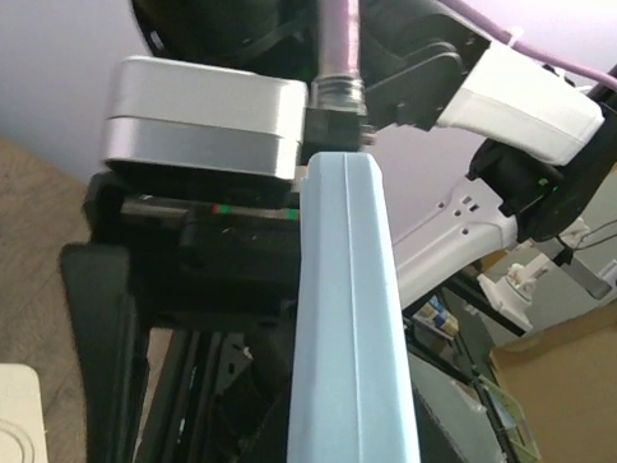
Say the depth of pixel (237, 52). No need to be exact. 0.19 meters
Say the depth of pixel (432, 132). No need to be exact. 0.72 meters
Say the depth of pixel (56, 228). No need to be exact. 0.57 meters
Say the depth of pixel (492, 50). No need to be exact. 0.26 meters
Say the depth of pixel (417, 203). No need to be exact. 0.78 meters
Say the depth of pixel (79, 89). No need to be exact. 0.66 meters
